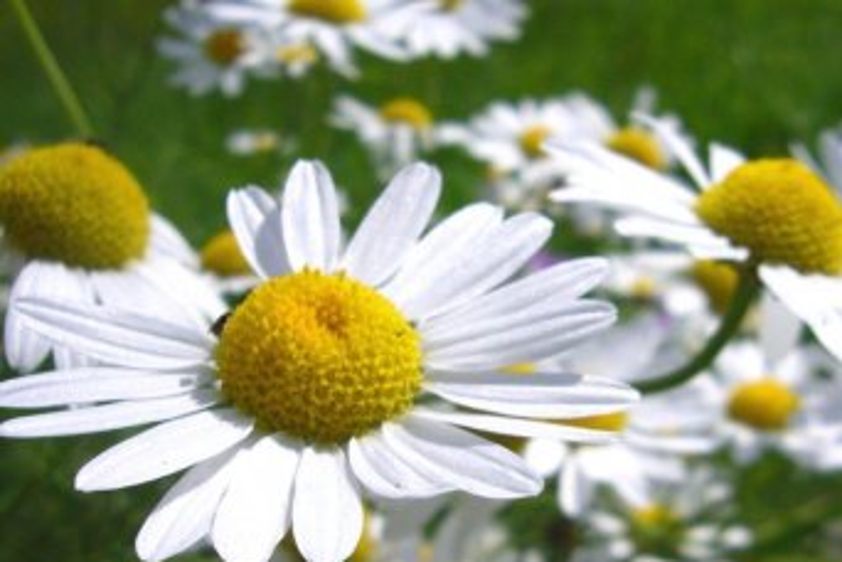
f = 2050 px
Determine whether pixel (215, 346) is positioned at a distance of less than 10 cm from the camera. no
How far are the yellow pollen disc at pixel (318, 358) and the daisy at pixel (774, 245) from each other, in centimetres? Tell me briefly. ~4 cm
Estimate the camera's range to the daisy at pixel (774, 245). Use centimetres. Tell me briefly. The daisy at pixel (774, 245) sits about 15 cm away.
